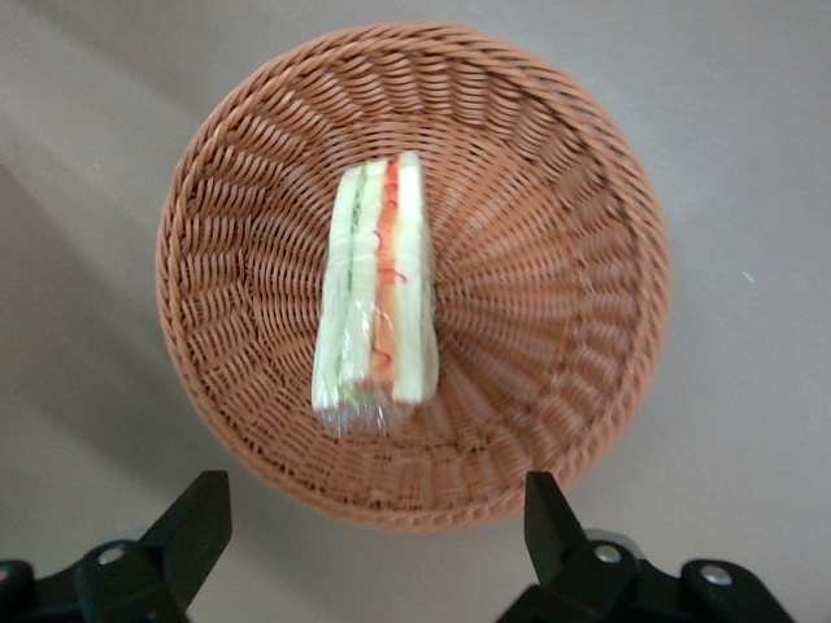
[request] Facing the same way as the lens, would the reddish-brown wicker basket near (571, 235) be off to your left or right?
[reply] Right
[request] To move the reddish-brown wicker basket near (571, 235) to the centre of the picture, should it be slid left or right?
[reply] Left
